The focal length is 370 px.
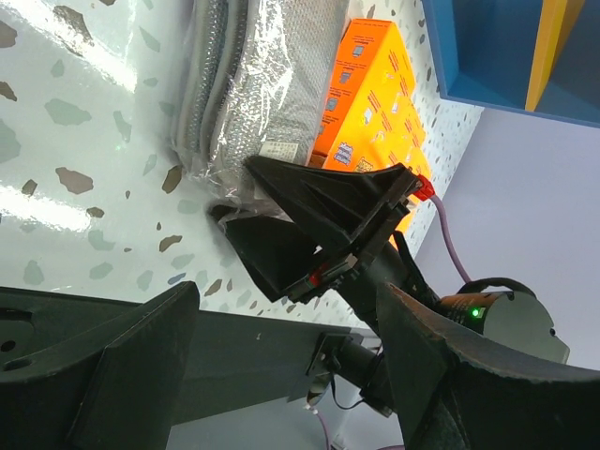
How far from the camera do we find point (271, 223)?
0.291m

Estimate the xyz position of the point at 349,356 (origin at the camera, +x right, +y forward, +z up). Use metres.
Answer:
(0.070, 0.590, -0.208)

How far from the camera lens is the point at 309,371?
0.555 metres

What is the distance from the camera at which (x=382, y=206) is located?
0.237 meters

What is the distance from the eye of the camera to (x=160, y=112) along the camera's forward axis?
0.723 feet

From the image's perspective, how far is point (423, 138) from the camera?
1.593 ft

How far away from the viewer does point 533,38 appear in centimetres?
55.4

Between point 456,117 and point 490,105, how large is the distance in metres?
0.165

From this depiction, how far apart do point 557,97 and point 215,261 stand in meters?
0.540

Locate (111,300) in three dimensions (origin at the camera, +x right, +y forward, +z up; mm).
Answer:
(-129, 240, -48)

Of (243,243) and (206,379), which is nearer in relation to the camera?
(243,243)

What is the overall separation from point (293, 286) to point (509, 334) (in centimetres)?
13.9

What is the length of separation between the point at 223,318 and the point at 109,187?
176mm

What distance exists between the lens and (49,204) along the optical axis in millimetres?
189

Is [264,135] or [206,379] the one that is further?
[206,379]

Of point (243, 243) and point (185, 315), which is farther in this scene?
point (243, 243)

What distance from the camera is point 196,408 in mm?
352
